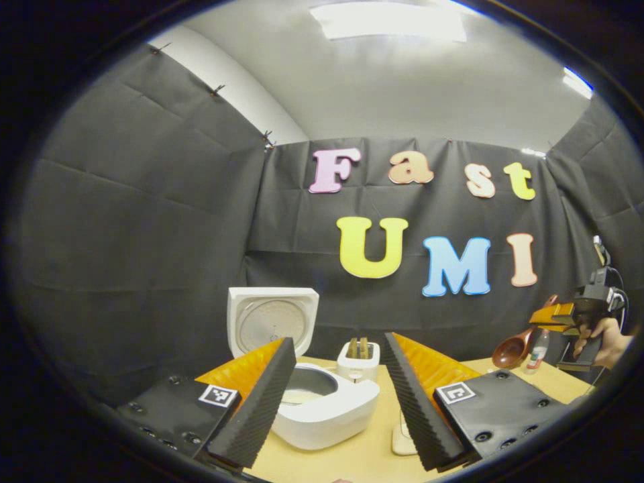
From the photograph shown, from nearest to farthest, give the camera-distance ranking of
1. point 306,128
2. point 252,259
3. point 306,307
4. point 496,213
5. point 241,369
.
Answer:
point 241,369 < point 306,307 < point 496,213 < point 252,259 < point 306,128

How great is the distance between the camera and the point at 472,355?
0.73 meters

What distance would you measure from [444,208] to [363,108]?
2261 mm

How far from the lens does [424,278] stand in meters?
0.93

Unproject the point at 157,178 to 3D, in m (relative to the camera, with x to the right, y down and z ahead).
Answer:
(-0.686, -0.295, 0.658)

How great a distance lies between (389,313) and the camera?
94.0cm

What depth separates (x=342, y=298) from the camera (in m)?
1.02

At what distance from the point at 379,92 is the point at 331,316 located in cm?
272.6

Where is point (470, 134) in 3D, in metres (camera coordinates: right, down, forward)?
(1.965, -1.656, 2.021)

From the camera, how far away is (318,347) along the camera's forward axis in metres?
0.98

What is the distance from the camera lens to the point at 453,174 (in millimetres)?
1007

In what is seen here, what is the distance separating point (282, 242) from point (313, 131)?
2.81 metres

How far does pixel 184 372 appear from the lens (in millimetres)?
679

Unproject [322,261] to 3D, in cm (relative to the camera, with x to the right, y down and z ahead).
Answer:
(0.1, 12.1, 110.8)

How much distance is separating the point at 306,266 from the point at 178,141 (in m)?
0.98

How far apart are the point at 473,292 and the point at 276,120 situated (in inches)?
119.33

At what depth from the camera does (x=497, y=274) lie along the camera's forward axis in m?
0.80

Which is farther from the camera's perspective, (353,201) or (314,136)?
(314,136)

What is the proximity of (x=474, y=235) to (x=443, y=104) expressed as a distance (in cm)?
209.5

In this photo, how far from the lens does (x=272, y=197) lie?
4.400 feet

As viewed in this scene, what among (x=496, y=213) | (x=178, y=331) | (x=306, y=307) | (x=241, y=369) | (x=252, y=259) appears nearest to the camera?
(x=241, y=369)

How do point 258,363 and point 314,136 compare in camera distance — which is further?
point 314,136

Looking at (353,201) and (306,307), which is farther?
(353,201)
